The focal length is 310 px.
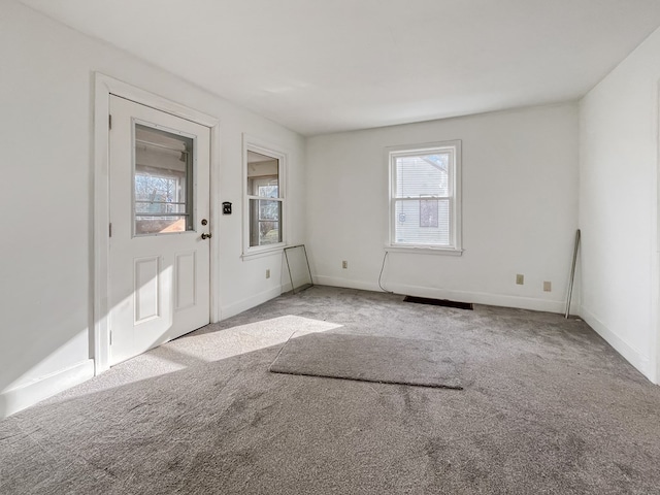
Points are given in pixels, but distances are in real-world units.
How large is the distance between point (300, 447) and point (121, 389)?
135 cm

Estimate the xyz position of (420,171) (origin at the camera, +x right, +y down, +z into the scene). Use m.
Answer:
(1.26, -1.06, 4.37)

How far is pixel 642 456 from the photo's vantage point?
58.2 inches

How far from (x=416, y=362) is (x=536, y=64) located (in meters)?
2.66

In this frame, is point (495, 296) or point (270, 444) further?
point (495, 296)

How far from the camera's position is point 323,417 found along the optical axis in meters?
1.78

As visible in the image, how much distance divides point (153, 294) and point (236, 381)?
1.17m

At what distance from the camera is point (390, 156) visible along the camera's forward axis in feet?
14.7

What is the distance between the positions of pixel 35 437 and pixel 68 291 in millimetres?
877

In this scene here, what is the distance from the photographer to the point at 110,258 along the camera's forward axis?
2373mm

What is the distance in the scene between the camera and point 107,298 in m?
2.35

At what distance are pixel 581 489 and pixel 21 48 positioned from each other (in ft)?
11.9

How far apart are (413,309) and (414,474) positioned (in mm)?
2531

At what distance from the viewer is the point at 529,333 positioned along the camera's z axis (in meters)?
3.04

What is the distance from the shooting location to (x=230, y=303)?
356 centimetres

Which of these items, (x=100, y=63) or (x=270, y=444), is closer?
(x=270, y=444)

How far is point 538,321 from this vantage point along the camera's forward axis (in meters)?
3.38

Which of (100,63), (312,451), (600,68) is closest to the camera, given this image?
(312,451)

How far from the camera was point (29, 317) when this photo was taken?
6.29 ft

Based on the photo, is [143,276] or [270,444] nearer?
[270,444]

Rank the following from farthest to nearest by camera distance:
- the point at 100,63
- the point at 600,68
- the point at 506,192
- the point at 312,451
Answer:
the point at 506,192, the point at 600,68, the point at 100,63, the point at 312,451

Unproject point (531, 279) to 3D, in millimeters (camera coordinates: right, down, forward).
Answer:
(2421, 390, 3768)

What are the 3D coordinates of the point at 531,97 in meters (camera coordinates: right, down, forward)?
(2.15, -1.60, 3.34)
